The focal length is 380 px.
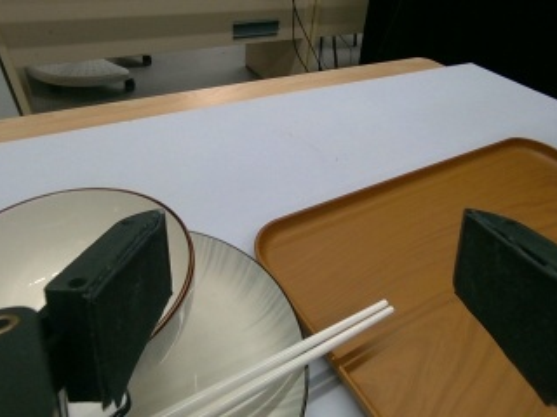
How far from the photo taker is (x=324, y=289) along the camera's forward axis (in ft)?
0.840

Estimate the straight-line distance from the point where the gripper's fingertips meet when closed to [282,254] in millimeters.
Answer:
165

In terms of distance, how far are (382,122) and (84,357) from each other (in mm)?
449

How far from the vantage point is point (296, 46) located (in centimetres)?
164.1

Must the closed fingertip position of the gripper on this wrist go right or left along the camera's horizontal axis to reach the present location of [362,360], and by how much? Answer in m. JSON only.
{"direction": "right", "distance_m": 0.041}

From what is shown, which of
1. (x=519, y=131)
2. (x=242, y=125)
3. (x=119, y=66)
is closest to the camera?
(x=242, y=125)

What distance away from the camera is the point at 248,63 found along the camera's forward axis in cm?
201.1

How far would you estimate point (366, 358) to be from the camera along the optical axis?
0.220 meters

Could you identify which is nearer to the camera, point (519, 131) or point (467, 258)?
point (467, 258)

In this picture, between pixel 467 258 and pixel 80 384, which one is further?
pixel 467 258

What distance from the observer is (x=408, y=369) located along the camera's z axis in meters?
0.217

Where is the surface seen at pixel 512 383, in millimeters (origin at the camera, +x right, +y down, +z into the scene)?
(134, 101, 217)

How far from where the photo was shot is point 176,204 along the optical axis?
312 millimetres

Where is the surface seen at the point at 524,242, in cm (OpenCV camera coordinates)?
(4.9, 0.7, 7.5)

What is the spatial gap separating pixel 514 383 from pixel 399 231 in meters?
0.128

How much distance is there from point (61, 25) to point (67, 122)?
36.23 inches

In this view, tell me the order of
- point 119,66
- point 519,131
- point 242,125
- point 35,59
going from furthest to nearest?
point 119,66 > point 35,59 > point 519,131 > point 242,125

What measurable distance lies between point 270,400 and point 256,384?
1.1cm

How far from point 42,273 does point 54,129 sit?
0.262m

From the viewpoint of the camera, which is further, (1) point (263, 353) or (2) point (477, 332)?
(2) point (477, 332)

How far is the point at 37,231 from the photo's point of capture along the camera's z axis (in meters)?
0.195

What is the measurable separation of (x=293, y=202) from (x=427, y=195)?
12.8 cm

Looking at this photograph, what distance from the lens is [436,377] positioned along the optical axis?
215mm

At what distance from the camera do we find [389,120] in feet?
1.534

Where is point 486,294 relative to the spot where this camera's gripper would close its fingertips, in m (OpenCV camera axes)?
(0.038, 0.012, -0.030)

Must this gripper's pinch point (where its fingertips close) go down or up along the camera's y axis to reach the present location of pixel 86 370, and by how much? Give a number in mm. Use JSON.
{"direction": "down", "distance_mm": 21}

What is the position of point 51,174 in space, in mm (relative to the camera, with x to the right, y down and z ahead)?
(-199, -30, 327)
